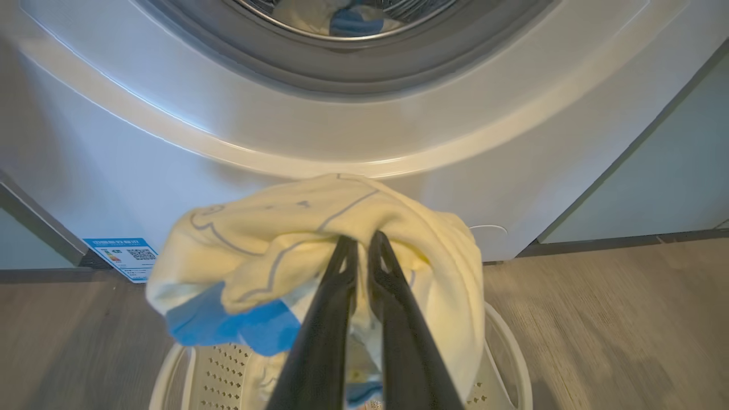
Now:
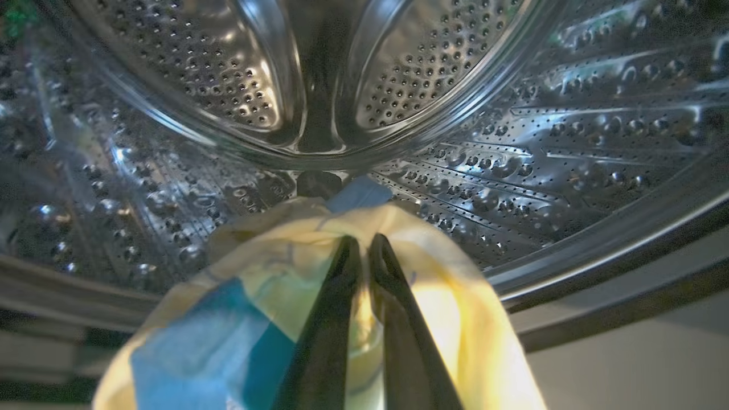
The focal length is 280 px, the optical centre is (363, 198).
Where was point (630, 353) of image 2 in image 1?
out of view
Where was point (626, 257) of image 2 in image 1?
out of view
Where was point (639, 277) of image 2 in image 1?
out of view
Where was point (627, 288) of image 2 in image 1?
out of view
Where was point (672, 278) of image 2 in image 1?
out of view
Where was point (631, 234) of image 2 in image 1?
out of view
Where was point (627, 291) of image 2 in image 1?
out of view
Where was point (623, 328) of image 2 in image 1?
out of view
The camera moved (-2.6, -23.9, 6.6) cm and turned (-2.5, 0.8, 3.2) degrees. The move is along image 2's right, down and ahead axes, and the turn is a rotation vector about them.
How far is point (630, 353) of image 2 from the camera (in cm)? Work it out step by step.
Same point in image 1: out of view, so can't triangulate
Estimated depth ≈ 12.0 cm
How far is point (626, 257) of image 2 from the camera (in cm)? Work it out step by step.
Same point in image 1: out of view, so can't triangulate
Estimated depth ≈ 13.4 cm
